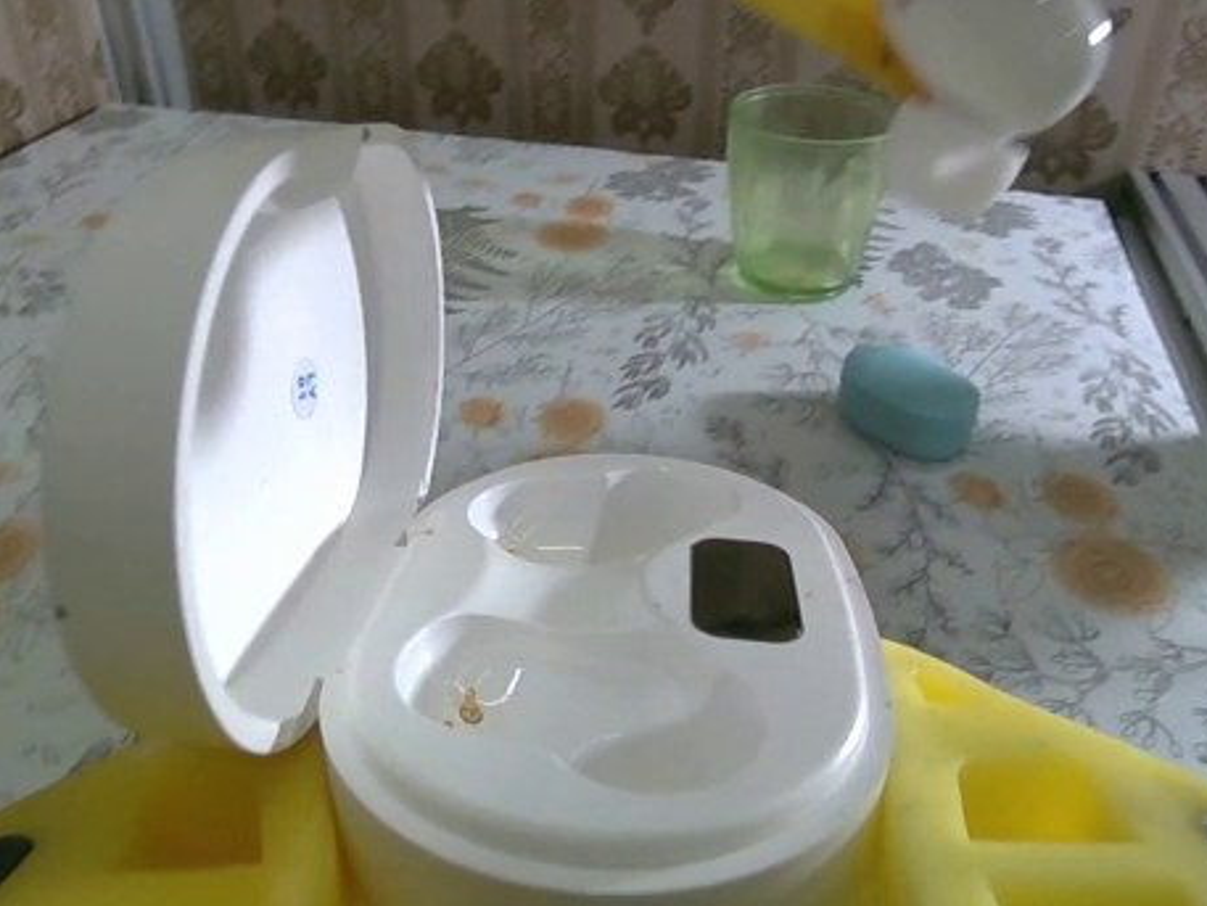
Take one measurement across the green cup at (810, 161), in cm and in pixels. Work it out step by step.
Physical span ≈ 10.8 cm
Edge pixels: (810, 85), (810, 297)
Span in the image = 297 - 85 = 212 px
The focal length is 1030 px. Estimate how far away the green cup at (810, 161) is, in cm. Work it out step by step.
Distance from the camera = focal length × physical span / span in the image = 1030 × 10.8 / 212 = 52.5 cm
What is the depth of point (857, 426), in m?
0.427
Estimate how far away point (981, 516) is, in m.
0.385
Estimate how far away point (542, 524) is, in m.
0.093
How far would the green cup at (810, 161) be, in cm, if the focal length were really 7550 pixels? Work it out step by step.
Distance from the camera = focal length × physical span / span in the image = 7550 × 10.8 / 212 = 384.6 cm
